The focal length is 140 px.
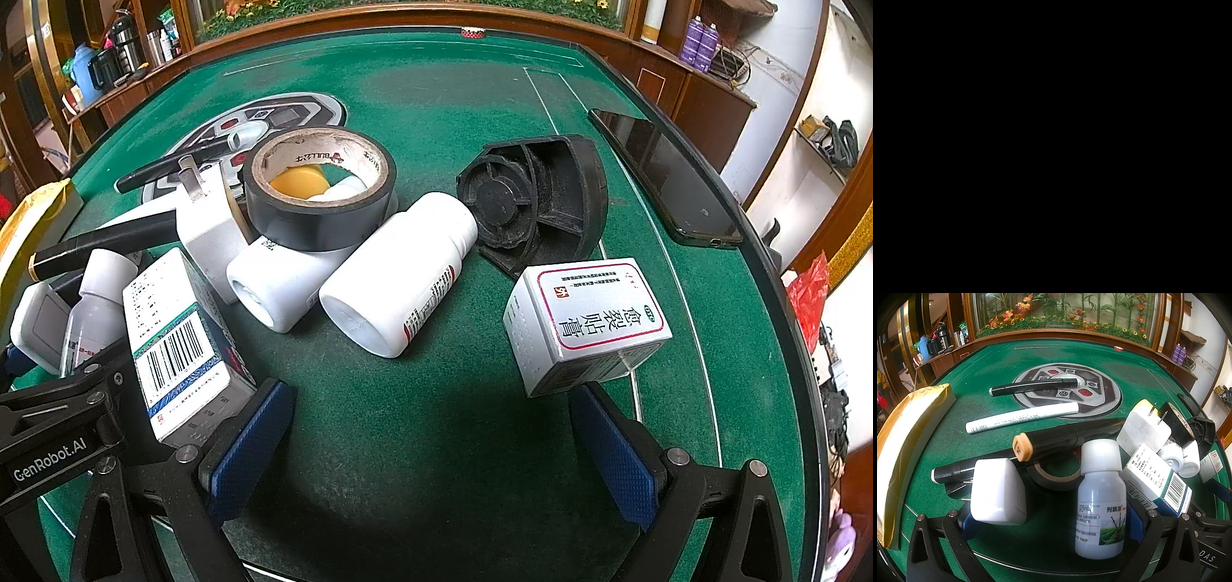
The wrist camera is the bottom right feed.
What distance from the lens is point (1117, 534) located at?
63 millimetres

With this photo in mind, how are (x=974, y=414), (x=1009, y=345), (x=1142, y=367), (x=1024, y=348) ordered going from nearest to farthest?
(x=974, y=414) < (x=1142, y=367) < (x=1024, y=348) < (x=1009, y=345)

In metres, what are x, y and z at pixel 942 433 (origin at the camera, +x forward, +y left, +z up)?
(0.153, 0.163, 0.016)

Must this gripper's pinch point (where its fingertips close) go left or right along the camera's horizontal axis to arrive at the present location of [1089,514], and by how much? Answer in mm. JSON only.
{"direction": "right", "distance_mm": 21}

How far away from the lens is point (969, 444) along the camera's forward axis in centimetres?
14.2

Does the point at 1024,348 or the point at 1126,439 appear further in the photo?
the point at 1024,348

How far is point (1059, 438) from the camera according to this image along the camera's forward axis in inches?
3.77

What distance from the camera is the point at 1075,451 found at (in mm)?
134

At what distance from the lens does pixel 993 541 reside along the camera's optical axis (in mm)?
84

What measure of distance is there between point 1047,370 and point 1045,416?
14.7 cm

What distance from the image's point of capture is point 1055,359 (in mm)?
296

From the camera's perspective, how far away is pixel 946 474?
0.281 ft

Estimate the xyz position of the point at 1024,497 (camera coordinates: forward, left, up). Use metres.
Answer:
(0.099, 0.023, -0.042)

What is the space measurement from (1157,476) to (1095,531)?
0.07 meters

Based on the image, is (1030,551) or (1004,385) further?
(1004,385)

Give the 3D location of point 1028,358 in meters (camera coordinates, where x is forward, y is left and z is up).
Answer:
(0.304, 0.065, 0.220)

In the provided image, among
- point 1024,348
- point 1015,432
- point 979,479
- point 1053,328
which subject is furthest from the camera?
point 1053,328

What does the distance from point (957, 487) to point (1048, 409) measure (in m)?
0.13

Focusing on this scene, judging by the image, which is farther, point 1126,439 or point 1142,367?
point 1142,367

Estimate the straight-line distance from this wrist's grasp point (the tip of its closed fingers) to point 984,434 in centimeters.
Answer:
9.6

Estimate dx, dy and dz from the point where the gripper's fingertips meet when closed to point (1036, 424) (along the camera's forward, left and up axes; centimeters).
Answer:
(2.9, 2.0, 5.7)

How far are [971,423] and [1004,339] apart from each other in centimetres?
122.0

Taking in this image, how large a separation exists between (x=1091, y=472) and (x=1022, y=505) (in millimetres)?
51

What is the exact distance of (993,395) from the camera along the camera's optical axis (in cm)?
19.4

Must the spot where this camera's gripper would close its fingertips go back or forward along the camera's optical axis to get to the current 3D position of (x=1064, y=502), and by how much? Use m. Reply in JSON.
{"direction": "back", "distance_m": 0.023}

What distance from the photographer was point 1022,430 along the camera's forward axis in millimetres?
154

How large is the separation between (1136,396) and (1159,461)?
0.548 ft
